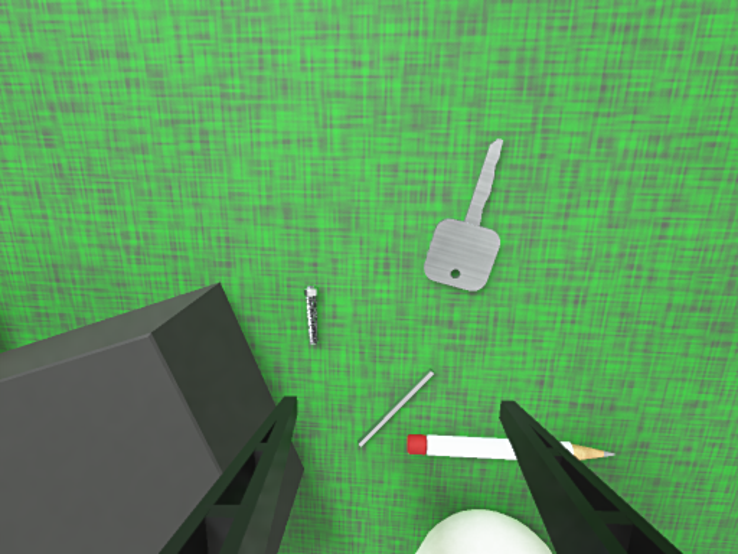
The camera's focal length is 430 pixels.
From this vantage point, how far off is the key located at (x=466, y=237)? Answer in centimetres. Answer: 16.8
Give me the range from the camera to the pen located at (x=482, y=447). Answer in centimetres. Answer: 19.0
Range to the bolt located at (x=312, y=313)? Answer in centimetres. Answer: 18.1
